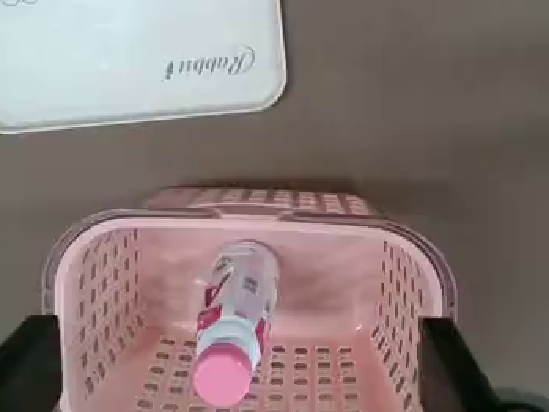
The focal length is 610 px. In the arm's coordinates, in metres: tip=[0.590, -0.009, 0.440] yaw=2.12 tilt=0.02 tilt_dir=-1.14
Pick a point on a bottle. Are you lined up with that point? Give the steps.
Bottle: pixel (230, 326)
Going straight down, the gripper lands at: (286, 124)
Error right in the picture ≈ -0.036 m
Error up in the picture ≈ -0.127 m
Picture right, in the arm's axes = (cos(yaw), sin(yaw)) = (cos(2.12), sin(2.12)) = (-0.522, 0.853)
Picture up, in the arm's axes = (-sin(yaw), cos(yaw)) = (-0.853, -0.522)
Move = error right × picture right + error up × picture up = -0.036 × (-0.522, 0.853) + (-0.127) × (-0.853, -0.522) = (0.127, 0.036) m
New position = tip + move = (0.590, -0.009) + (0.127, 0.036) = (0.717, 0.027) m
Distance to move = √(0.127² + 0.036²) = 0.132 m
Lined up (within 0.02 m)? 0.132 ≥ 0.02, so no
